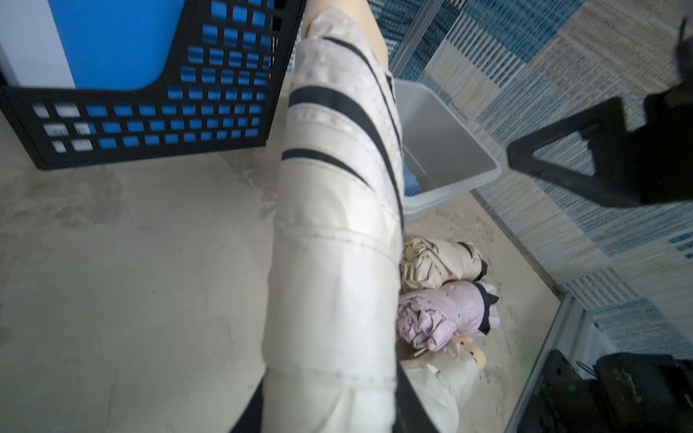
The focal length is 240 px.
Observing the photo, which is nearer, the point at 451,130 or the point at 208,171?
the point at 208,171

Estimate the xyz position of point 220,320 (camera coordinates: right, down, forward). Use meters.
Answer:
(-0.114, 0.103, 0.241)

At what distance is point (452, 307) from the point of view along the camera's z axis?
0.987 ft

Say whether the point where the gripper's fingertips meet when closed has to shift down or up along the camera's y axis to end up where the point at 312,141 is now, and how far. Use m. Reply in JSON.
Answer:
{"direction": "up", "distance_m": 0.068}

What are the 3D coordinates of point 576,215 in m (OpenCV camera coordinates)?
(0.524, 0.012, 0.525)

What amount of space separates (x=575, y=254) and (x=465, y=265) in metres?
0.38

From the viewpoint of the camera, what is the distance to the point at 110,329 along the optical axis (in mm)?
205

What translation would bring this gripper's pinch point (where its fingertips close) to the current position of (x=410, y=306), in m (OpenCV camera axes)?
(0.093, 0.063, 0.206)

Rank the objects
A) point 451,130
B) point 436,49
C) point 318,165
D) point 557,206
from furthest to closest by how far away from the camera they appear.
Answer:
point 436,49, point 557,206, point 451,130, point 318,165

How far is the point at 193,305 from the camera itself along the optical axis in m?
0.24

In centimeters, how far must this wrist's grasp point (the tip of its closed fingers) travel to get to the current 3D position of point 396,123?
8.5

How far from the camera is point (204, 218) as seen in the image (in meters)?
0.29

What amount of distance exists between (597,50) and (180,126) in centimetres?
71.4

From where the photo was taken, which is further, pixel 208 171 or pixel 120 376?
pixel 208 171

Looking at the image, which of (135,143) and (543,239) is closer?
(135,143)

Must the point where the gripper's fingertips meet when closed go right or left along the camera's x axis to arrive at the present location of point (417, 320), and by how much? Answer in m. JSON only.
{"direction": "right", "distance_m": 0.098}

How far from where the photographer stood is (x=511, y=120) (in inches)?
22.85

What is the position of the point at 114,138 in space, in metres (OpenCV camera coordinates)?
(-0.241, -0.073, 0.265)

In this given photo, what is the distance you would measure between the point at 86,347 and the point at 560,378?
1.987ft

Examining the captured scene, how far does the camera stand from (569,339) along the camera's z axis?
463mm

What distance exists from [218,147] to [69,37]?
0.17m

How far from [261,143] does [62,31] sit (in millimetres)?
225

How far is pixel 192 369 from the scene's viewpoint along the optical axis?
213 millimetres

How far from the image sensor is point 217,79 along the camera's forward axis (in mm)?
276

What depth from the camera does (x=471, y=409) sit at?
11.92 inches

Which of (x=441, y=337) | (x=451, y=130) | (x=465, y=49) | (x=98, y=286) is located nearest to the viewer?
(x=98, y=286)

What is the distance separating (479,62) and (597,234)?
0.45 meters
